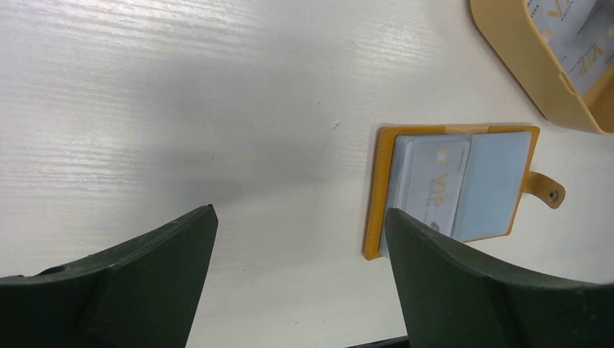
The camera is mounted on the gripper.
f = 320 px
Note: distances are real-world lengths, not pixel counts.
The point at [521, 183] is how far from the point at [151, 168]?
11.5 inches
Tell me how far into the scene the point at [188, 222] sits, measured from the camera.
4.6 inches
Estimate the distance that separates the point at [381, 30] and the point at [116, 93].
6.1 inches
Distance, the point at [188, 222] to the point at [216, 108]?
3.1 inches
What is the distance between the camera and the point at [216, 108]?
6.9 inches
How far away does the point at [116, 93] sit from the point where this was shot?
6.1 inches
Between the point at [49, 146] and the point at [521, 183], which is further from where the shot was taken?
the point at [521, 183]
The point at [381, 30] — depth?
7.6 inches
